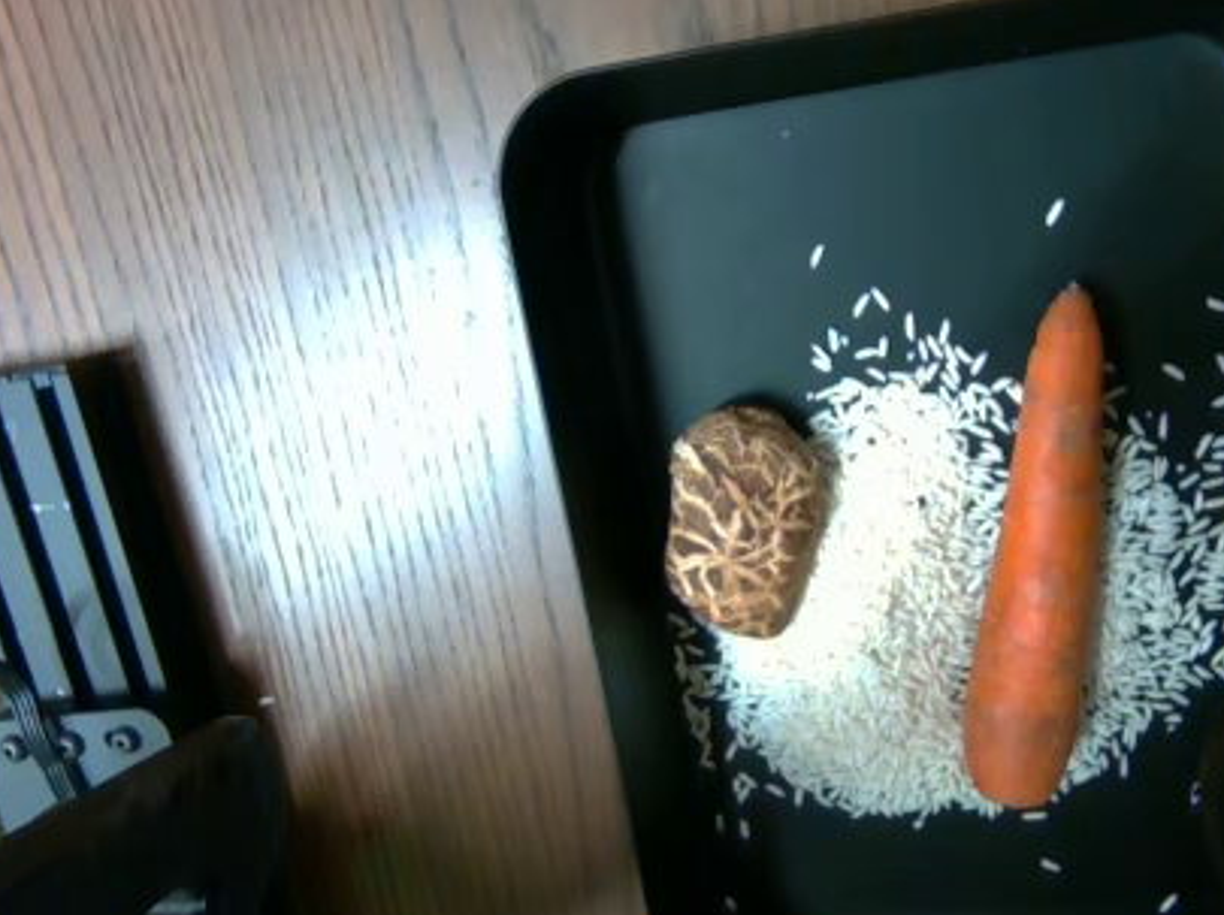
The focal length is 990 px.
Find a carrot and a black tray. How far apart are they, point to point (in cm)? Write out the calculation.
Carrot: pixel (1035, 629), depth: about 24.8 cm
Black tray: pixel (1137, 95), depth: about 23.7 cm
Gap across the image: about 13.4 cm
Depth gap = 24.8 - 23.7 = 1.1 cm
Total distance = sqrt(gap across the image^2 + depth gap^2) = sqrt(13.4^2 + 1.1^2) = 13.4 cm
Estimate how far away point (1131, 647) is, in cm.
27.1
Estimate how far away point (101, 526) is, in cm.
29.0
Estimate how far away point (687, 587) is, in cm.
26.4
